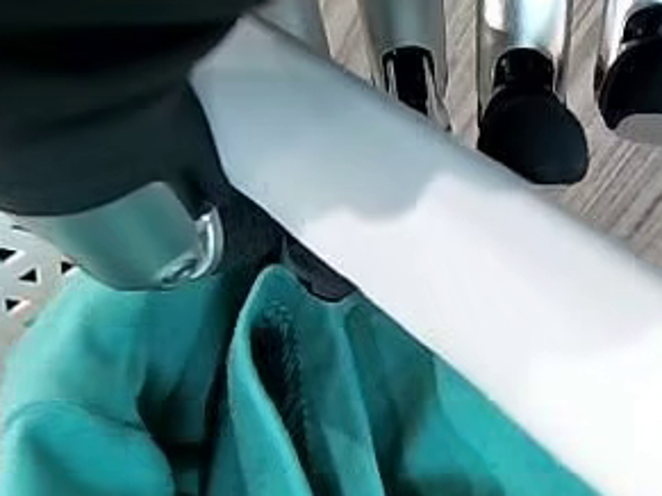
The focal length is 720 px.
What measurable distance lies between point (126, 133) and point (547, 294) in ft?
0.135

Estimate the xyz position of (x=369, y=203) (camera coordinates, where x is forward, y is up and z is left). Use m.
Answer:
(0.080, 0.005, -0.004)

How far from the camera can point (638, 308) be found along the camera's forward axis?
0.211 ft

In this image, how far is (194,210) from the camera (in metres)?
0.085

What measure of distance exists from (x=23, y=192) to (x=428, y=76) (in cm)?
9.3

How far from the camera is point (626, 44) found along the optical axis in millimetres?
120

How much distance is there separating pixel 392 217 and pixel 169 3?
3.3 centimetres

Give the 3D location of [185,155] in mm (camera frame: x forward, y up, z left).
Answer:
(79, 10, 15)

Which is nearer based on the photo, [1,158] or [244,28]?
[1,158]

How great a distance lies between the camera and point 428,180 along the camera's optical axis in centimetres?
7.7

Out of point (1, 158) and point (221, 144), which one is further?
point (221, 144)

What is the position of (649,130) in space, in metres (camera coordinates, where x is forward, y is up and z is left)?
(0.119, 0.021, -0.056)

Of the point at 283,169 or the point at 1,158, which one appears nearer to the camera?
the point at 1,158

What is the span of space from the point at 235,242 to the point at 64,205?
0.089 ft

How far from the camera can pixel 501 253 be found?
0.071 m

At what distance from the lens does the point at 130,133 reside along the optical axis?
0.219ft

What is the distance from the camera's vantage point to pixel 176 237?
0.279 feet

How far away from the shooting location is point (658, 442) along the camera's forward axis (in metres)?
0.061

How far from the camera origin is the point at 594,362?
6.5 cm
